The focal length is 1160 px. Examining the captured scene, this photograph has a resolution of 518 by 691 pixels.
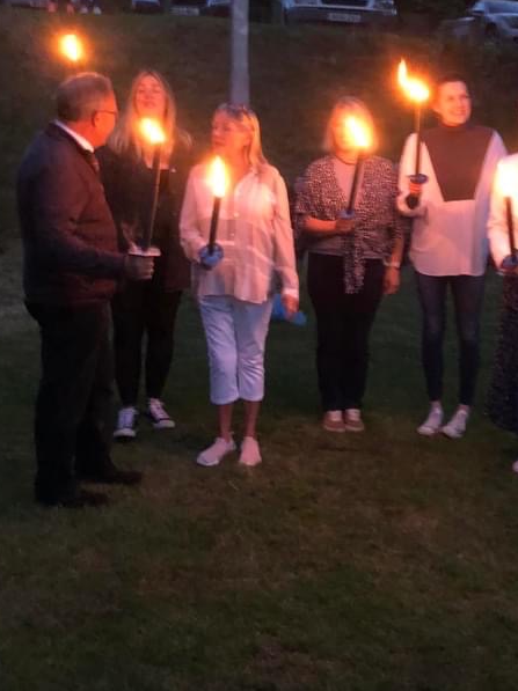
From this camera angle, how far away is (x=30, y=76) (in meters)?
17.1

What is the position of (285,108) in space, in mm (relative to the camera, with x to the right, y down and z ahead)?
(396, -3534, 17202)

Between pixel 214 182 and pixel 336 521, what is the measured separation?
1689mm

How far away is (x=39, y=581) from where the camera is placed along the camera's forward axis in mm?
4802

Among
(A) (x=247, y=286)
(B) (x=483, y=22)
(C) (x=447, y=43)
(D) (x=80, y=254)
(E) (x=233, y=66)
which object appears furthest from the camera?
(B) (x=483, y=22)

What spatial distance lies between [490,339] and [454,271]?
3562mm

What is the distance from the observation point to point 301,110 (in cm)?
1718

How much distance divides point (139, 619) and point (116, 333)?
2426 millimetres

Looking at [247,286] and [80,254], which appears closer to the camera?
[80,254]

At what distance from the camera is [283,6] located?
2195 cm

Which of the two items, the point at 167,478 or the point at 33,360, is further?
the point at 33,360

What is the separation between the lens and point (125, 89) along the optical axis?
55.1ft

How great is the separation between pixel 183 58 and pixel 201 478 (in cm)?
1273

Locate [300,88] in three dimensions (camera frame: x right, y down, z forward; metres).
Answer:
(0.63, -3.92, 17.60)

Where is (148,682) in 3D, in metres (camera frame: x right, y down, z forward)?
(-0.38, 1.15, 4.04)

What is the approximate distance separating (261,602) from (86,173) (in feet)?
6.49

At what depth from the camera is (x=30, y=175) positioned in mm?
5000

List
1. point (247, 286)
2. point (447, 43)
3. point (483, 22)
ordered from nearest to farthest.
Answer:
point (247, 286), point (447, 43), point (483, 22)

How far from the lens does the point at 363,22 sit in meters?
21.0

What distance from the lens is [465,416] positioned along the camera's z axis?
679 cm

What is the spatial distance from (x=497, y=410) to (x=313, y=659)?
2304mm

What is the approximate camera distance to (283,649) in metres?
4.27

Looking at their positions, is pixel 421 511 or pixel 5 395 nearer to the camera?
pixel 421 511
